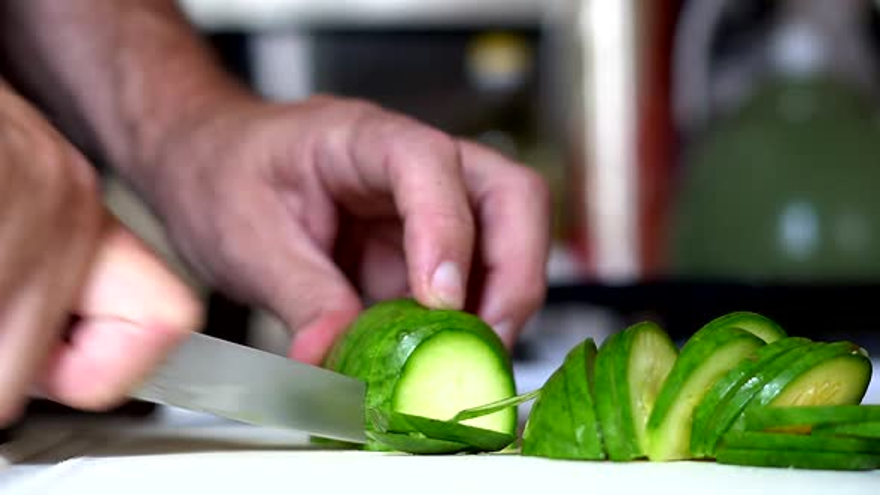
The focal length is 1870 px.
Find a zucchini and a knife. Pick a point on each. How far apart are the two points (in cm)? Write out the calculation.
Zucchini: at (425, 367), depth ≈ 66.0 cm
Knife: at (257, 389), depth ≈ 66.8 cm
Gap across the image ≈ 6.1 cm
Depth gap = 66.8 − 66.0 = 0.8 cm
Total distance = √(gap across the image² + depth gap²) = √(6.1² + 0.8²) = 6.2 cm
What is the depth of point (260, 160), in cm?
83.3
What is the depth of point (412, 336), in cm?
65.9
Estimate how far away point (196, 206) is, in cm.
86.1
